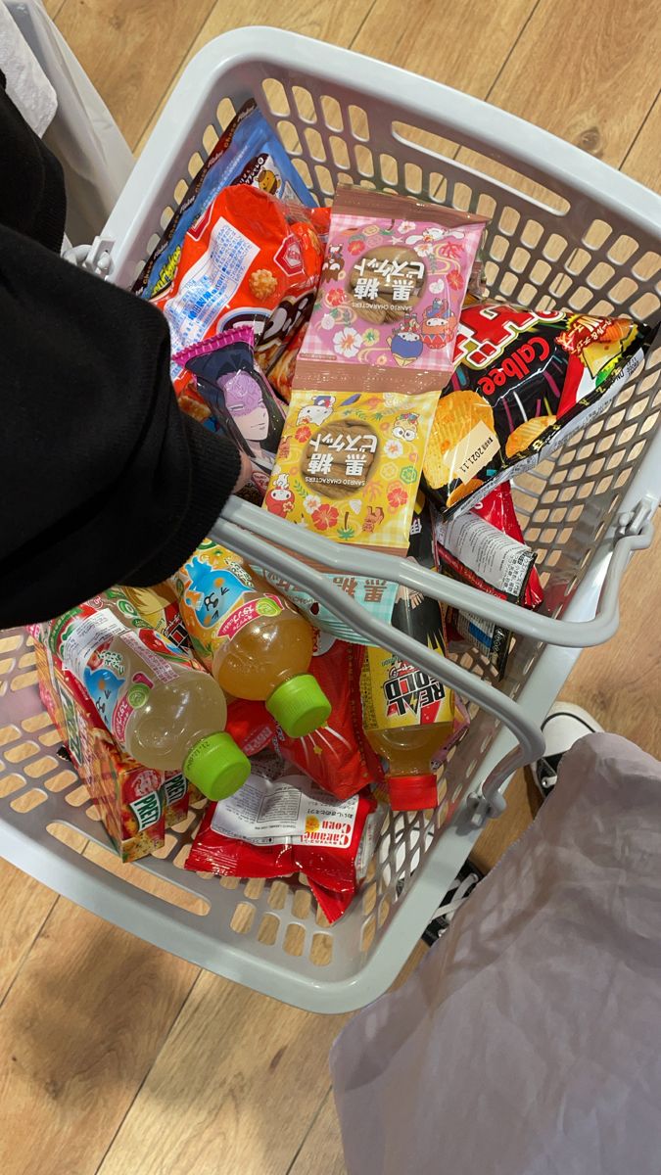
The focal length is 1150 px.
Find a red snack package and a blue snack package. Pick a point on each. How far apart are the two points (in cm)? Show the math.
Red snack package: at (244, 271), depth ~ 69.6 cm
Blue snack package: at (220, 172), depth ~ 73.4 cm
Offset in the image plane ~ 7.5 cm
Depth offset = 73.4 - 69.6 = 3.8 cm
Total distance = sqrt(offset in the image plane**2 + depth offset**2) = sqrt(7.5**2 + 3.8**2) = 8.4 cm
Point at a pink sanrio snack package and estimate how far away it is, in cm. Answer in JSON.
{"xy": [388, 293], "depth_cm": 68.8}
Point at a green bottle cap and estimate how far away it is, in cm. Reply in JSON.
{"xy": [216, 766], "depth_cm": 63.2}
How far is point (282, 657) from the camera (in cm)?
67.5
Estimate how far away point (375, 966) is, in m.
0.637
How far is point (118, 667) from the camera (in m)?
0.687
